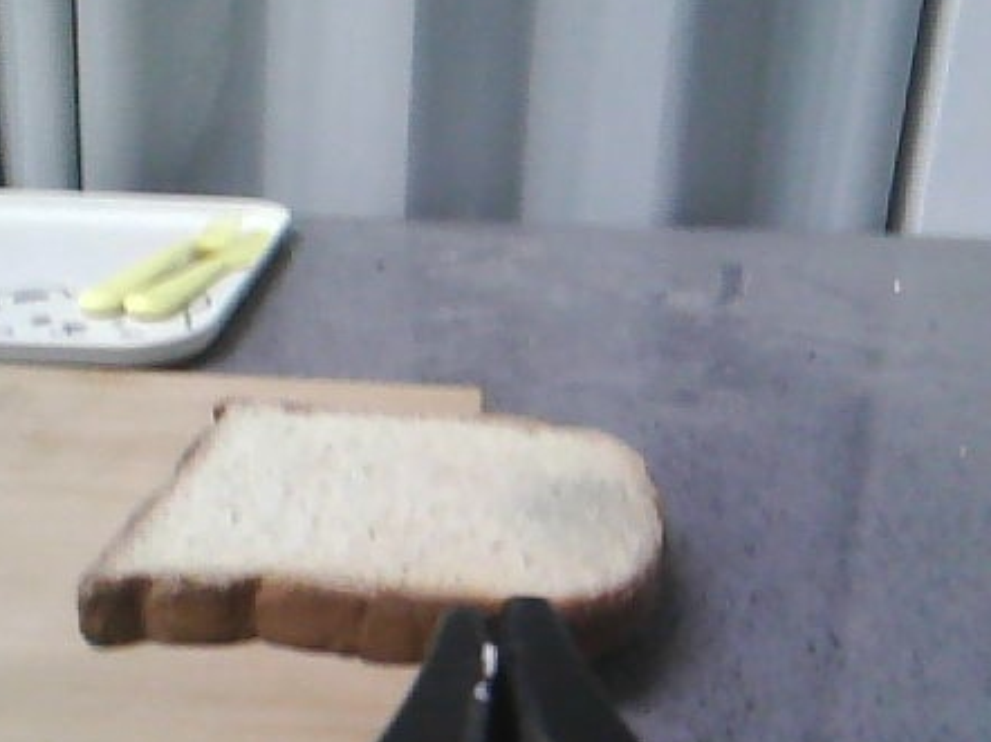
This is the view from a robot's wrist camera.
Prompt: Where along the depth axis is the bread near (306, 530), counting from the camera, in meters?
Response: 0.28 m.

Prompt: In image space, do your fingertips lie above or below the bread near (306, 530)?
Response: Below.

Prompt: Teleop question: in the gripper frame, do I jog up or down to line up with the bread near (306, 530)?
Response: Down.

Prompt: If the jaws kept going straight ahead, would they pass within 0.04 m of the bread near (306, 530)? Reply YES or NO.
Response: NO.

